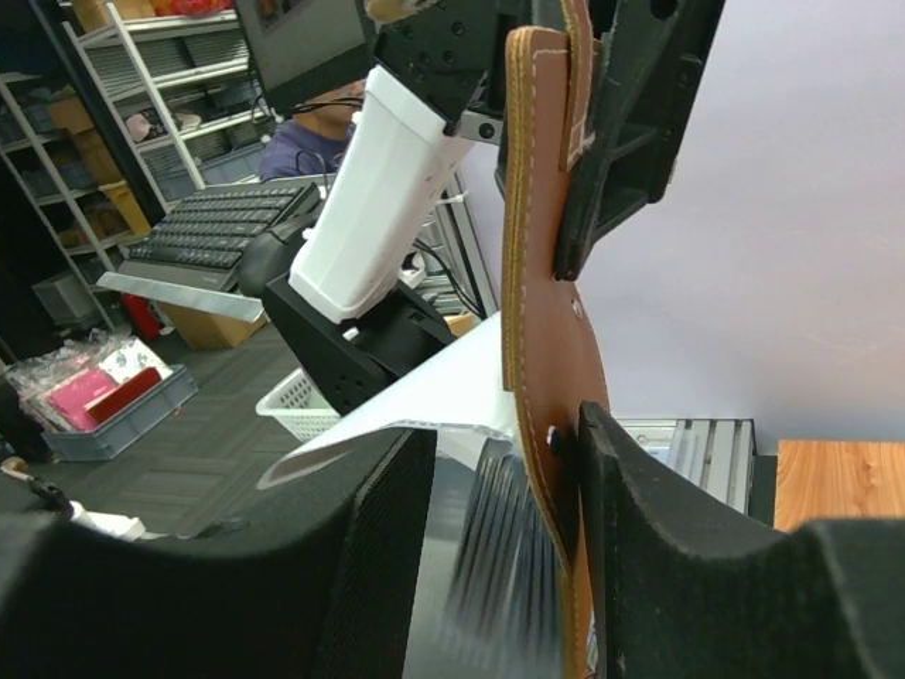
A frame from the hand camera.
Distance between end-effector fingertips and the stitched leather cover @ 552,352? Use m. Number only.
0.022
